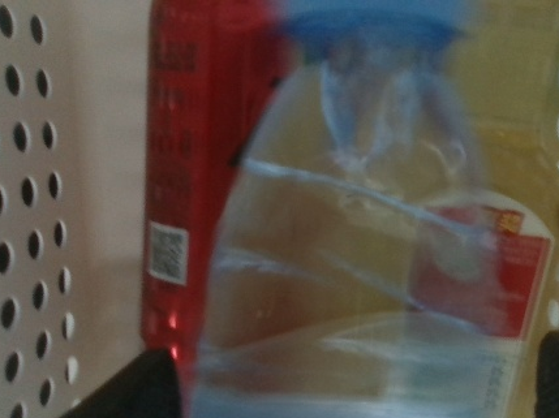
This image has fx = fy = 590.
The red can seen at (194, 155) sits 12 cm from the gripper's fingertips.
